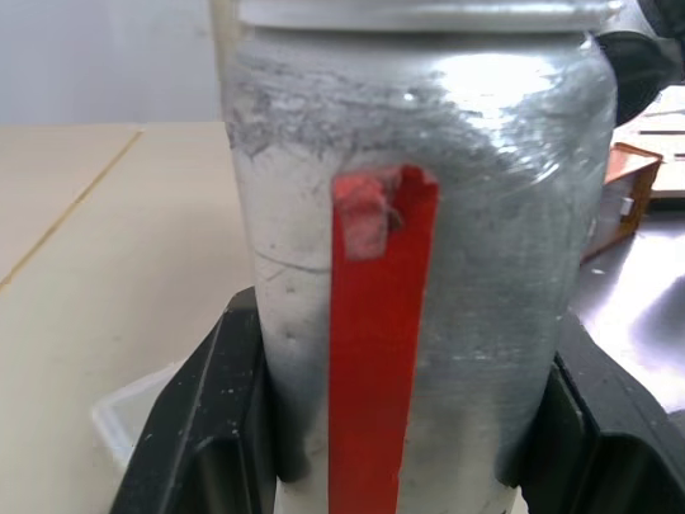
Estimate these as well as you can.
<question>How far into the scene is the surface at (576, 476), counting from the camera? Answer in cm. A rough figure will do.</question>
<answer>Approximately 6 cm.</answer>
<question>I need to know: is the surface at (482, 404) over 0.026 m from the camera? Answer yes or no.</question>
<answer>yes</answer>
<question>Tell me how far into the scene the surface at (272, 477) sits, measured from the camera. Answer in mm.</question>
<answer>Looks like 73 mm.</answer>
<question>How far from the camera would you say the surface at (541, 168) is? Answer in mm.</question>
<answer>55 mm or so.</answer>
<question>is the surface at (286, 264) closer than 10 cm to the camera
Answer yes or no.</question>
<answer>yes</answer>
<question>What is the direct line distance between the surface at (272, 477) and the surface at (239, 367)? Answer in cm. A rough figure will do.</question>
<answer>It comes to 2 cm.</answer>
